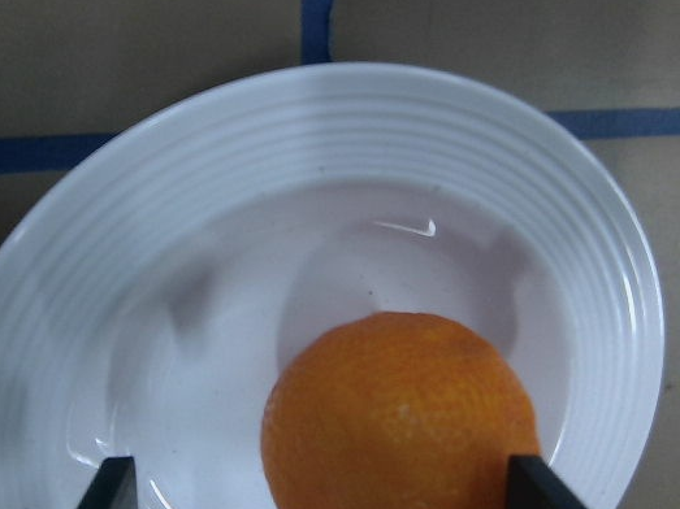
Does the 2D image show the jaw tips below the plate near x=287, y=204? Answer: yes
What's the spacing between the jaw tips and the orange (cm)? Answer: 3.5 cm
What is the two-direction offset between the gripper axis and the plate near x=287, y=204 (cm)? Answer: left 0.7 cm, up 7.1 cm
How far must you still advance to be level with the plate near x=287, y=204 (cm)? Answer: 0.6 cm
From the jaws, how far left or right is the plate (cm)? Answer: left 0.7 cm
